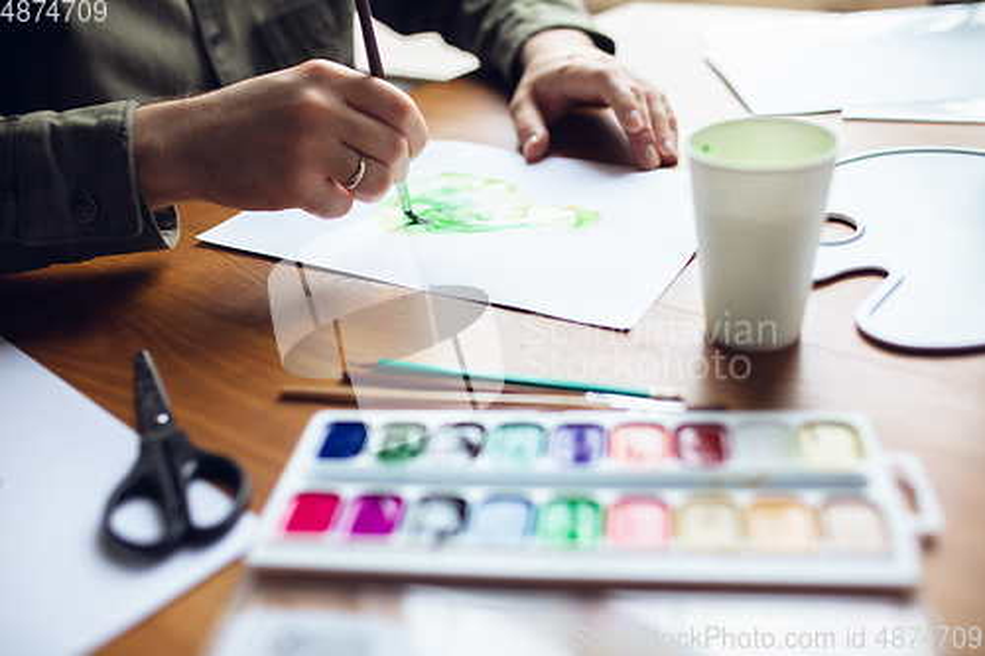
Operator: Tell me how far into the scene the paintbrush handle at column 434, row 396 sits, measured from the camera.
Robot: 38.4 centimeters.
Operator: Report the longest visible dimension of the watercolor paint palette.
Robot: 22.6 centimeters.
